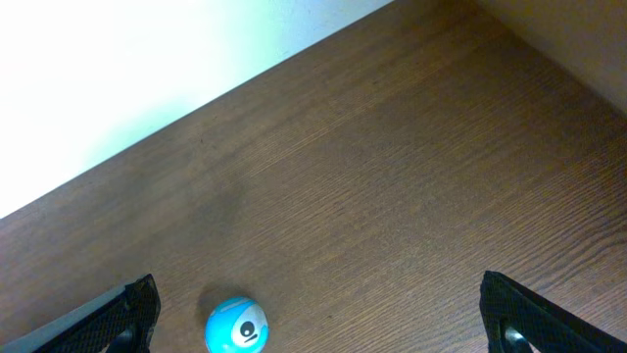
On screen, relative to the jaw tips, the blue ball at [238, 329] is lower.
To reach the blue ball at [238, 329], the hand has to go left.
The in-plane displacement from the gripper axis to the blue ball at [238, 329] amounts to 6 cm to the left and 17 cm down.
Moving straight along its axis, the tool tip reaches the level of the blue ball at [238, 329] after 13 cm.
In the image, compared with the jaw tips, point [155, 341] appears lower.
